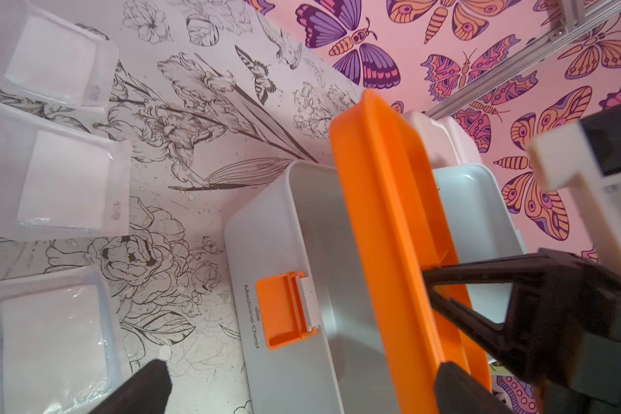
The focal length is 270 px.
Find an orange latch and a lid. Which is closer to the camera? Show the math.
Orange latch: pixel (286, 329), depth ≈ 19.2 cm
Lid: pixel (391, 195), depth ≈ 13.8 cm
Compare the depths: 13.8 < 19.2
Closer: lid
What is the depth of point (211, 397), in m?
0.245
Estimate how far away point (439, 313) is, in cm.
19.4
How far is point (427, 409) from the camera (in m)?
0.133
